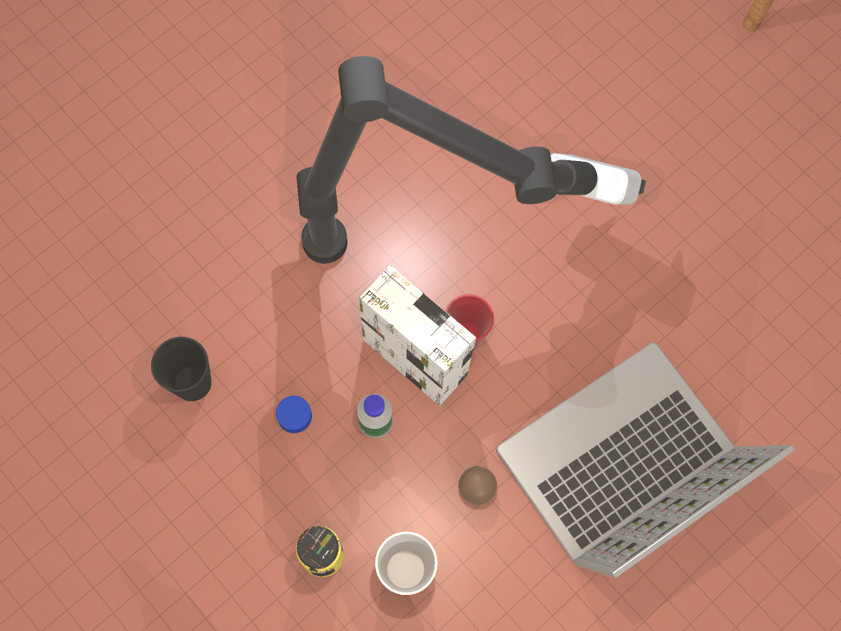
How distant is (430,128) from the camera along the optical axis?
1380 millimetres

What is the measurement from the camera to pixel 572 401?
1710mm

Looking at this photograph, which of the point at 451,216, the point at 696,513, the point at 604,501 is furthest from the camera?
the point at 451,216

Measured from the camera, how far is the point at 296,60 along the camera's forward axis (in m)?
1.892

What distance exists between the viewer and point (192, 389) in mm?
1611

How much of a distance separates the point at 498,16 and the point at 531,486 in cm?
80.4

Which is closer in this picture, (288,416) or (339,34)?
(288,416)

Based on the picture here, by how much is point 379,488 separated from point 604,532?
336mm

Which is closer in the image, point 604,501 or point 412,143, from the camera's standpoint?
point 604,501

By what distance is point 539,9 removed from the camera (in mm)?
1932

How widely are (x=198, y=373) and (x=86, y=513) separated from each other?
0.259 m

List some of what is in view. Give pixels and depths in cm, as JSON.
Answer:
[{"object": "ball", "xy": [477, 485], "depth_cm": 162.4}, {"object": "box", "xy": [415, 335], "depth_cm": 153.4}]

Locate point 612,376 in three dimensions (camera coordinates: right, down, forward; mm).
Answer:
(292, 93, 1724)

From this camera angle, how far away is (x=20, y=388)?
5.613ft

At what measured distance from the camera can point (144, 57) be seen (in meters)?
1.888

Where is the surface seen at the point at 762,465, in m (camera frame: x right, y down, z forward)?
(0.456, 0.200, 1.508)

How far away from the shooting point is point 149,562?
163.6 cm

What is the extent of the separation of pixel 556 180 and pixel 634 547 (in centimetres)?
50.0
